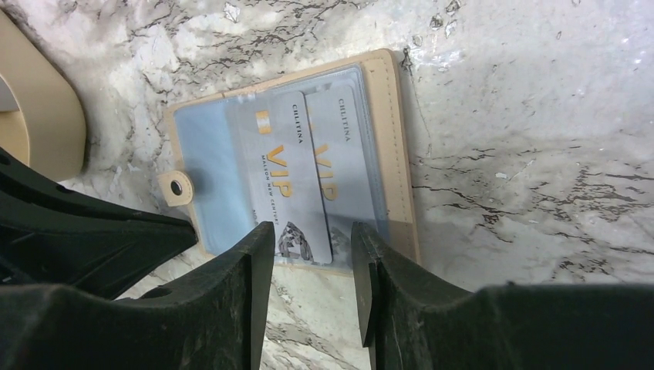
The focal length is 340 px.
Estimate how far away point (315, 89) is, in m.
0.154
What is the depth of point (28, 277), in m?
0.176
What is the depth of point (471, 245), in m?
0.139
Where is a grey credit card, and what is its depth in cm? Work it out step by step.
Position in the image: (268, 121)
Opposite edges: (263, 94), (292, 258)
Span in the image = sqrt((292 - 263)^2 + (258 - 94)^2) = 167 px
Actual span ≈ 8.9 cm
Depth = focal length * actual span / span in the image = 340 * 8.9 / 167 = 18.1 cm
